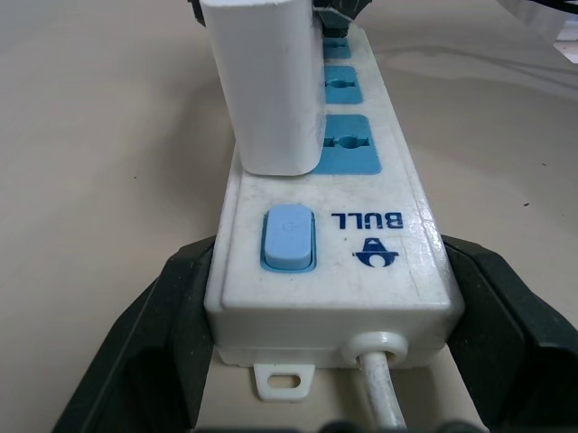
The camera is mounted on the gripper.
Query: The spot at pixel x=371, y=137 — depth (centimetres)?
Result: 11.7 cm
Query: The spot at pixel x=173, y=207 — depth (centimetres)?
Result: 14.5 cm
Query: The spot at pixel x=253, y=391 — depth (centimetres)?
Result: 9.7 cm
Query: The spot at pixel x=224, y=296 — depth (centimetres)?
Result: 7.7 cm
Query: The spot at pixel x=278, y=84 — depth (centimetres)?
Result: 8.1 cm
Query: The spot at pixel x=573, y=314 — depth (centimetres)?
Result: 11.5 cm
